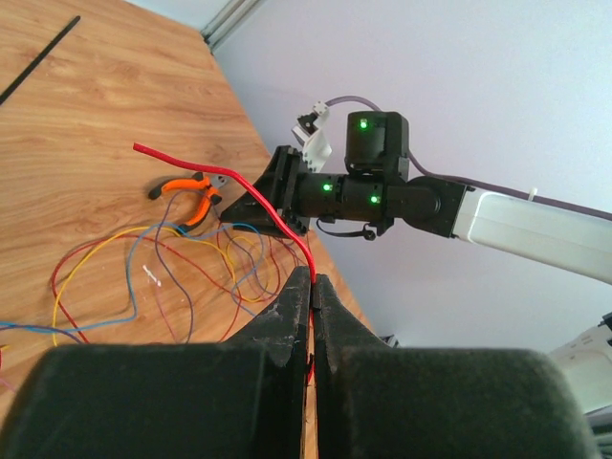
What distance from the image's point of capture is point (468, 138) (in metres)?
0.65

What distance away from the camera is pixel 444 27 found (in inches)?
24.58

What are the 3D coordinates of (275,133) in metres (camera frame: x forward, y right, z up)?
(0.782, -0.075, 0.208)

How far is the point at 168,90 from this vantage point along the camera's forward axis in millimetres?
548

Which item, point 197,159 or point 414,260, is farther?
point 414,260

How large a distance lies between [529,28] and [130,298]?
2.224 ft

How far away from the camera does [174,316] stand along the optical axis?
0.37 metres

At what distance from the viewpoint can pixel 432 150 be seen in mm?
675

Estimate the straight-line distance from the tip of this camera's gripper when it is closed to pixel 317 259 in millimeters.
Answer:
522

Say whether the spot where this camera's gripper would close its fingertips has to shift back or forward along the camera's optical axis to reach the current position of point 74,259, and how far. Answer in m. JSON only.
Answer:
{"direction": "forward", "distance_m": 0.168}

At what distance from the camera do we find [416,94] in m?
0.66

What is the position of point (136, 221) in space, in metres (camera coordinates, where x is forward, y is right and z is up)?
(0.390, -0.184, 0.012)

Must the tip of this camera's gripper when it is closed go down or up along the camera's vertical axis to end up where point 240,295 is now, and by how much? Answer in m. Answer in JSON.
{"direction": "down", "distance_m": 0.060}

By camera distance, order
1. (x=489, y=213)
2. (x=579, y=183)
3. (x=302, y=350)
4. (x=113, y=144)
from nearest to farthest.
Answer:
1. (x=302, y=350)
2. (x=489, y=213)
3. (x=113, y=144)
4. (x=579, y=183)

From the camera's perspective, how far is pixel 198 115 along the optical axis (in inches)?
22.75

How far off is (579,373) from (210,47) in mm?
824

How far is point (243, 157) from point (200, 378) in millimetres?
623

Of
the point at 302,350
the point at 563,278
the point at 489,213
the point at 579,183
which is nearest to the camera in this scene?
the point at 302,350

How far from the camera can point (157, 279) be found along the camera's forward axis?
1.237 ft

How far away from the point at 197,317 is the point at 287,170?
19.9 cm

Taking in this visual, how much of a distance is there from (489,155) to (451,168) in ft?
0.21

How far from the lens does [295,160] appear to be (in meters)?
0.46

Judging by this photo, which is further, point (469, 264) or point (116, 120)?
point (469, 264)

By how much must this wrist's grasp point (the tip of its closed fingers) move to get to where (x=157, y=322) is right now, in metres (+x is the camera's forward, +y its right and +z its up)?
(0.204, -0.146, -0.067)

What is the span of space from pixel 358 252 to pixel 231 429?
74.8 centimetres

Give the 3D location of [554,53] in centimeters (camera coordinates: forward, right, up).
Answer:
(57.2, 37.6, 27.9)

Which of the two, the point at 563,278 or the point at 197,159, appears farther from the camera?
the point at 563,278
